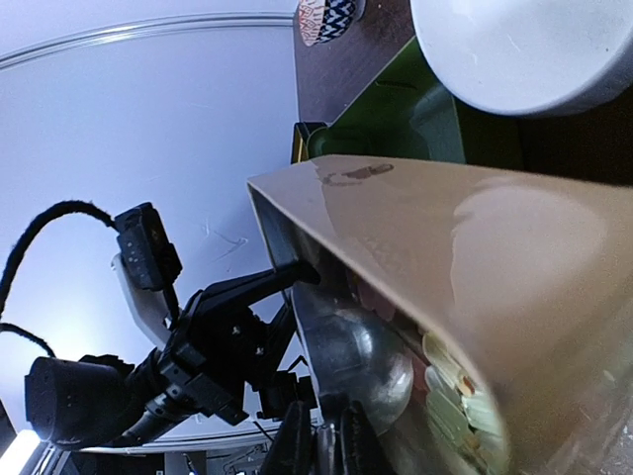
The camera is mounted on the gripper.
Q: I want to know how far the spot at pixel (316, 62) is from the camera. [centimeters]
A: 51.0 cm
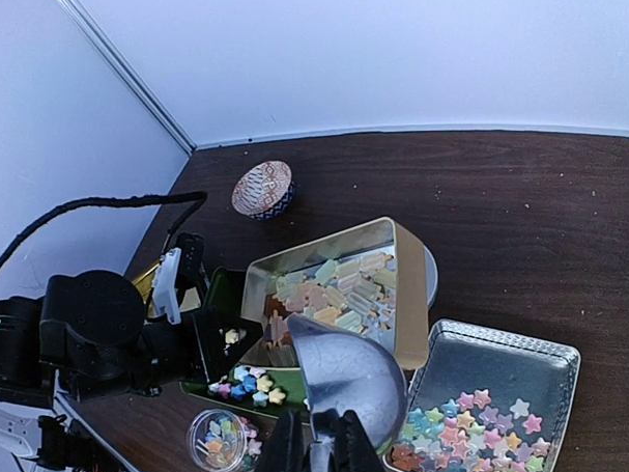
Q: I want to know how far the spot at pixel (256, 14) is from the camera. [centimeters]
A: 52.3 cm
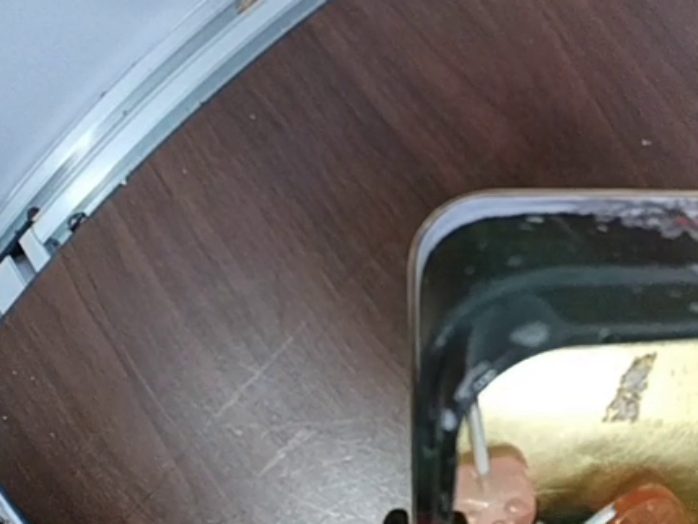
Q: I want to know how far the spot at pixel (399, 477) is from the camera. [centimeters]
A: 18.0 cm
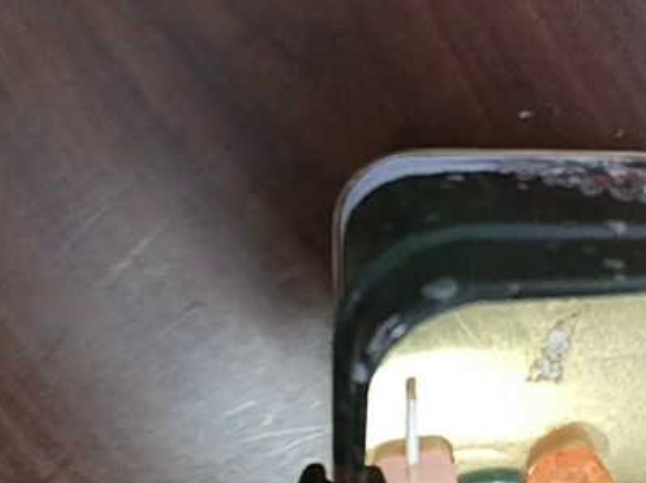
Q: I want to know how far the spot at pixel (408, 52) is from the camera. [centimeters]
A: 11.5 cm
